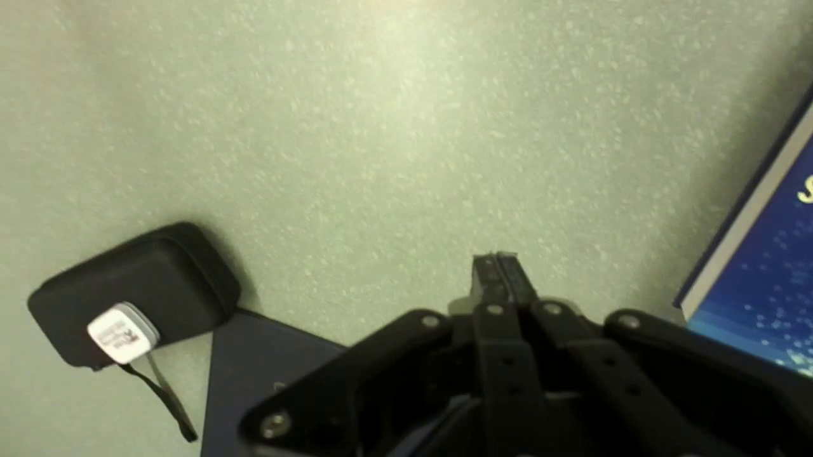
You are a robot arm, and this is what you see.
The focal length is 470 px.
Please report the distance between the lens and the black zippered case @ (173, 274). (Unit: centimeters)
around 39.9 cm
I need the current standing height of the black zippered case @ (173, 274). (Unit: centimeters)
around 7.2 cm
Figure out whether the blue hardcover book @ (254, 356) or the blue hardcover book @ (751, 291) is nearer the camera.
the blue hardcover book @ (751, 291)
